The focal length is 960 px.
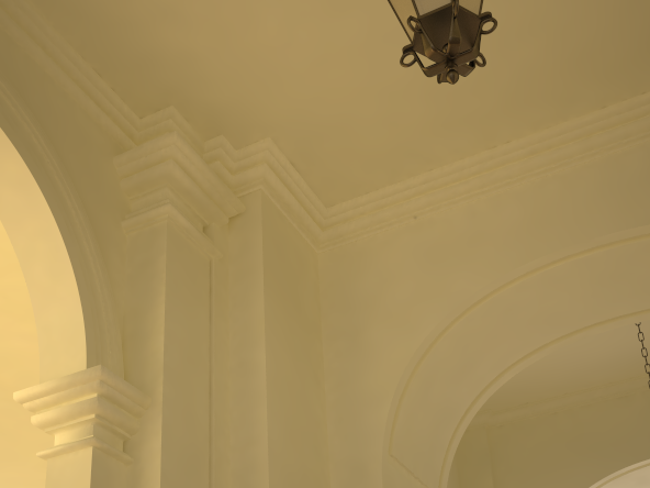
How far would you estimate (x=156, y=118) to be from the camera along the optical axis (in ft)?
24.3

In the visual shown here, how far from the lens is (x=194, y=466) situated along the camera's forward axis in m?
6.13

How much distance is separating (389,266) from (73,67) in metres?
2.89

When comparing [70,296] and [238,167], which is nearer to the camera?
[70,296]

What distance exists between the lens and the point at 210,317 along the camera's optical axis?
7.02 metres

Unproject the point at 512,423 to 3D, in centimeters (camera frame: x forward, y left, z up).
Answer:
(1172, -231, -218)

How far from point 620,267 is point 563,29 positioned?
186 centimetres

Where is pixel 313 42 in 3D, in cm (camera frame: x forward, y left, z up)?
(700, 9, 135)

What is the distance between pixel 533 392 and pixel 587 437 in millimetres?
824

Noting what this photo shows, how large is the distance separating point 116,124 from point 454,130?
2562 millimetres

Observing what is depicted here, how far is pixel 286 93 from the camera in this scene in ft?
24.2

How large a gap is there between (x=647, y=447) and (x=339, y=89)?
19.7ft

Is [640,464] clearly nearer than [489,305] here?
No

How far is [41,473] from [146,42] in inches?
311

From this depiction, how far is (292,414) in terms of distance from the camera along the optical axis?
697cm

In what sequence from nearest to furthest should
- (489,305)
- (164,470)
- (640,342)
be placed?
(164,470) → (489,305) → (640,342)

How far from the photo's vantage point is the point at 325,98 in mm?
7423

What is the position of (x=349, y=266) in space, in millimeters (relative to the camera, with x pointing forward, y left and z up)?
(8261, -208, -194)

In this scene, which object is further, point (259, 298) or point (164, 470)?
point (259, 298)

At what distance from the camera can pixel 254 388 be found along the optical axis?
675cm

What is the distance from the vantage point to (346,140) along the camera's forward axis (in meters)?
7.79

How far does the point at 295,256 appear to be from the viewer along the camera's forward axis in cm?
800

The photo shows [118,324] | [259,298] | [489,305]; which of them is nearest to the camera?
[118,324]
